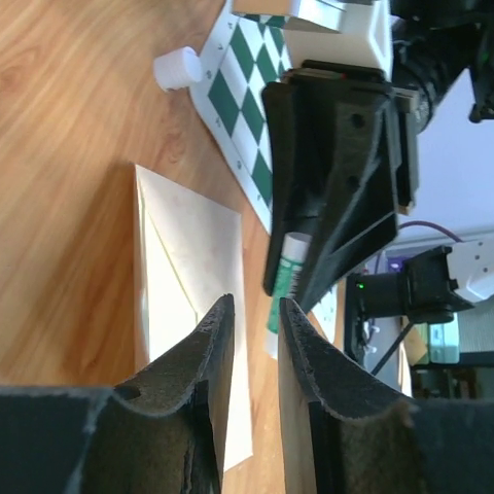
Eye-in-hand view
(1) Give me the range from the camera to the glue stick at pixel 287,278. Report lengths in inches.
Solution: Approximately 10.1 in.
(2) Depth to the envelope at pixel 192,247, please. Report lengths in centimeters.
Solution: Looks like 25.8 cm.
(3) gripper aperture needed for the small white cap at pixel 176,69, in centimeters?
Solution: I'd estimate 2.6 cm.
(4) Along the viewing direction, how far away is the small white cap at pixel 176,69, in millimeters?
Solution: About 240 mm.
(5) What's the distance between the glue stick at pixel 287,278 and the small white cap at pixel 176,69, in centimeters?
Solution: Close to 13.1 cm.
